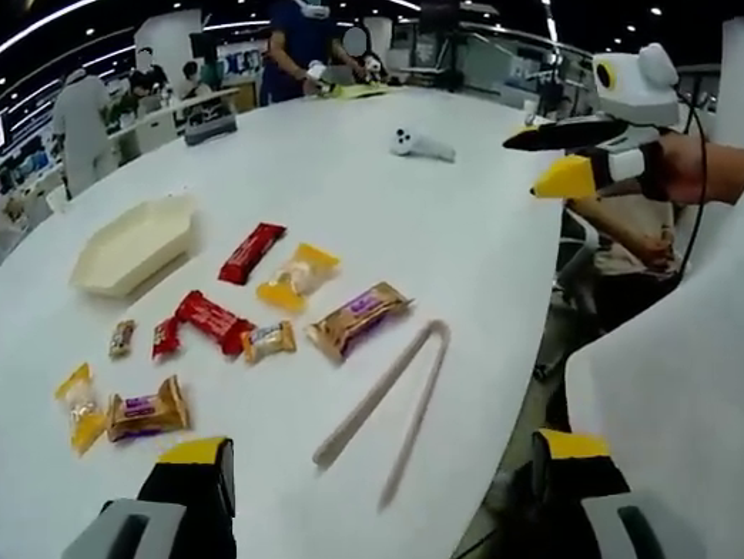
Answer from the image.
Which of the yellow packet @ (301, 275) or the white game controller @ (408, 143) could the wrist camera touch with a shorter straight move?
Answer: The yellow packet
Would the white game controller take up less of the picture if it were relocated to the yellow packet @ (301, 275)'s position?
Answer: No
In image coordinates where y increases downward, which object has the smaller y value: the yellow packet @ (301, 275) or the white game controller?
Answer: The white game controller
